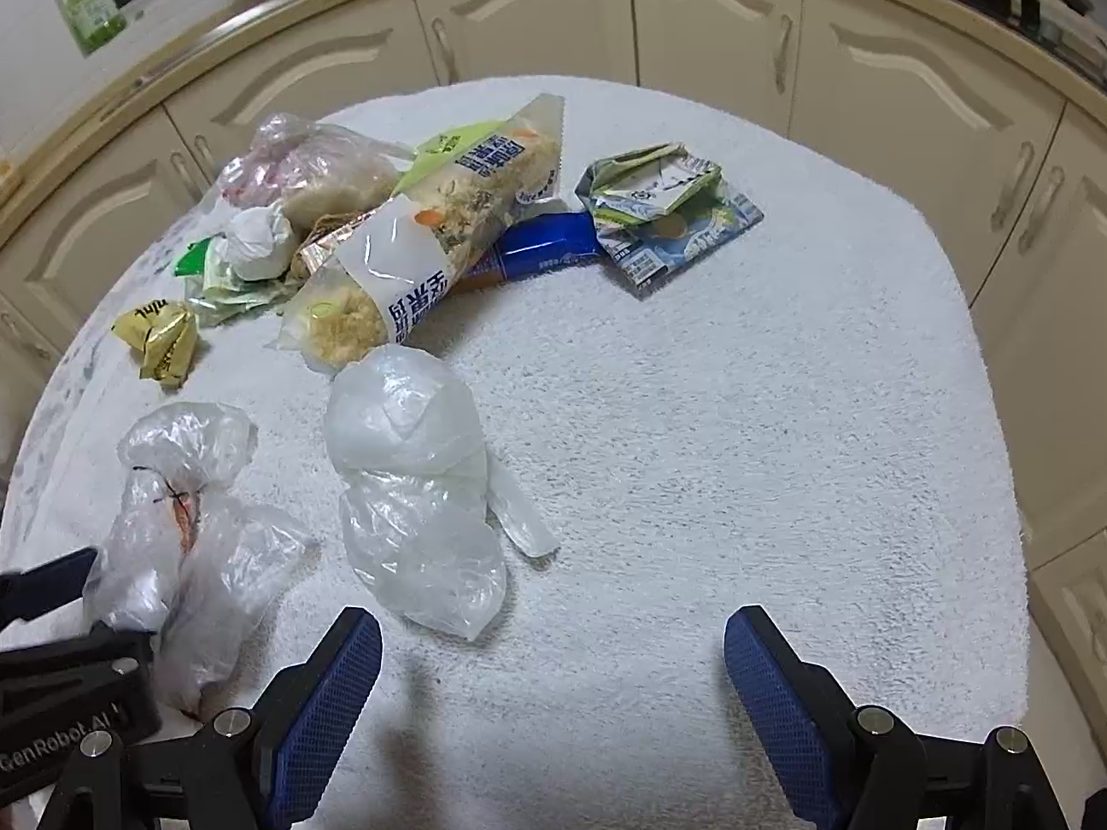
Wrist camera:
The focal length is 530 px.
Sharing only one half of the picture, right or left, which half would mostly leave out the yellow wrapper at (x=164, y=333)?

Right

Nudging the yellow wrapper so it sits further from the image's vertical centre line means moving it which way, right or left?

Left

